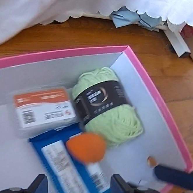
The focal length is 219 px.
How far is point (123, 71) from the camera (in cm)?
32.6
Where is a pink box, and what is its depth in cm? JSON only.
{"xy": [171, 121], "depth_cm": 28.0}
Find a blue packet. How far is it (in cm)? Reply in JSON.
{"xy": [75, 182], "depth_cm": 28.1}
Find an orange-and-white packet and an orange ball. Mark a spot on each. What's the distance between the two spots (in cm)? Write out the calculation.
Orange-and-white packet: at (42, 113), depth ≈ 28.8 cm
Orange ball: at (87, 148), depth ≈ 28.1 cm
Offset across the image ≈ 7.4 cm
Depth offset = 28.8 - 28.1 = 0.7 cm
Straight-line distance = √(offset across the image² + depth offset²) = √(7.4² + 0.7²) = 7.4 cm
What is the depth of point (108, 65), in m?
0.337
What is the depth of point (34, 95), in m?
0.293
